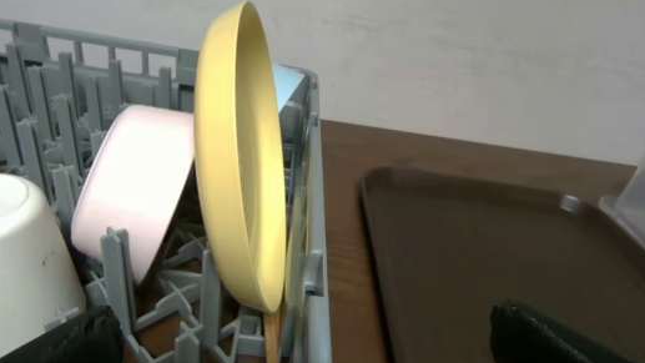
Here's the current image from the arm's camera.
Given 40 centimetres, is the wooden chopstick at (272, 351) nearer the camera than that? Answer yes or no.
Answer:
Yes.
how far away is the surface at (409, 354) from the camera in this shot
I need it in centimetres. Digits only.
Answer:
28.9
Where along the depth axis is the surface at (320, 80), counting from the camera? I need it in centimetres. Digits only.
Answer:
58.8
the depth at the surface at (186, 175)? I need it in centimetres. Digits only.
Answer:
22.5
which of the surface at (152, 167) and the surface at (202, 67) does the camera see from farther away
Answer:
surface at (152, 167)
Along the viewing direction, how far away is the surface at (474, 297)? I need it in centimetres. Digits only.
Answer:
35.2
